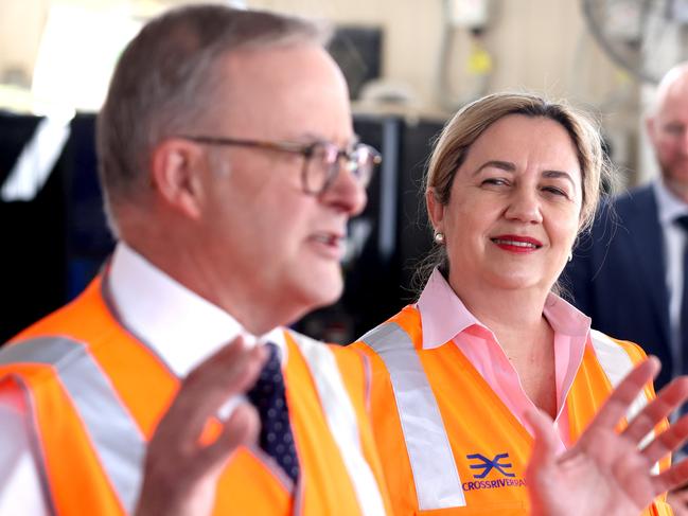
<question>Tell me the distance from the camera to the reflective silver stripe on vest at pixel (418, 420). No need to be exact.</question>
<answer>Around 1.8 metres.</answer>
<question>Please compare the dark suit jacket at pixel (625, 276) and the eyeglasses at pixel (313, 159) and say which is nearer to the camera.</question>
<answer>The eyeglasses are closer to the camera.</answer>
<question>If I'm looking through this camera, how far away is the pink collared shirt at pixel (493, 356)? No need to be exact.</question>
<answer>Somewhere near 1.9 metres.</answer>
